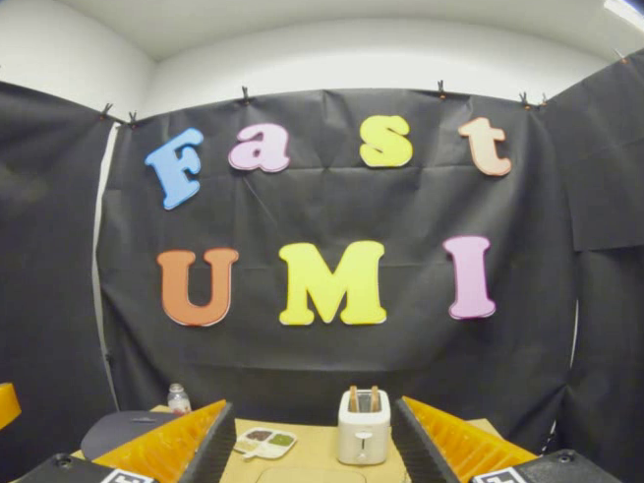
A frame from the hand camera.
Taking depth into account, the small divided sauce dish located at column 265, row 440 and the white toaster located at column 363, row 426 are 329 mm apart.
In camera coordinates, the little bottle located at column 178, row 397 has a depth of 713 mm.
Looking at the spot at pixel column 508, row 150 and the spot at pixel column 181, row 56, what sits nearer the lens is the spot at pixel column 508, row 150.
